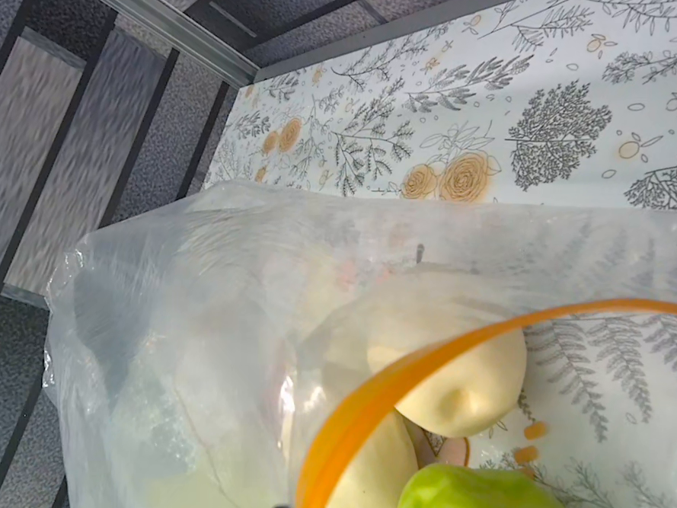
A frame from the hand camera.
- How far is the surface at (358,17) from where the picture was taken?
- 551 millimetres.
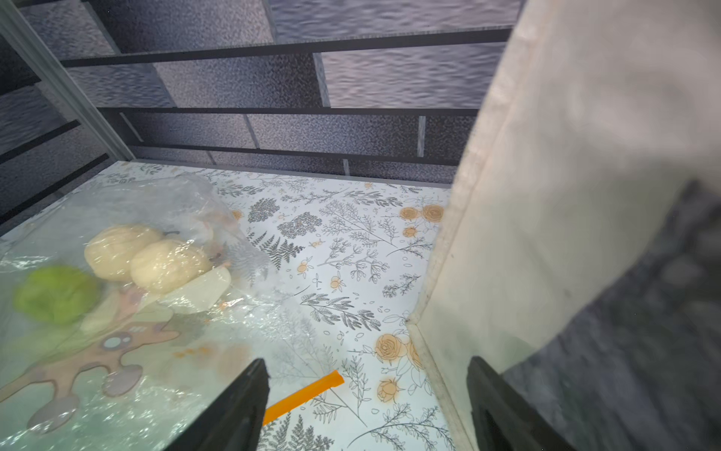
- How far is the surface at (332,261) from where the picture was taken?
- 368 millimetres.
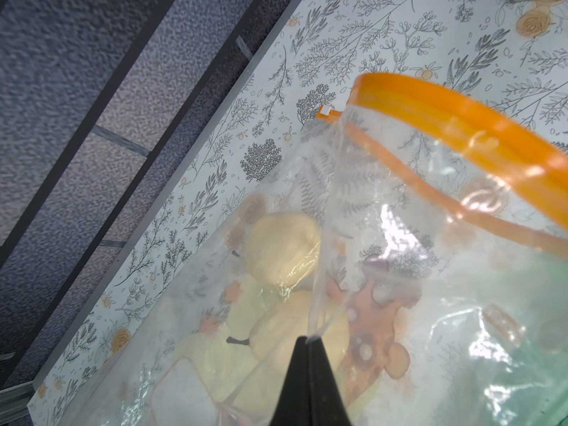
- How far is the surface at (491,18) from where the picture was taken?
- 236 millimetres.
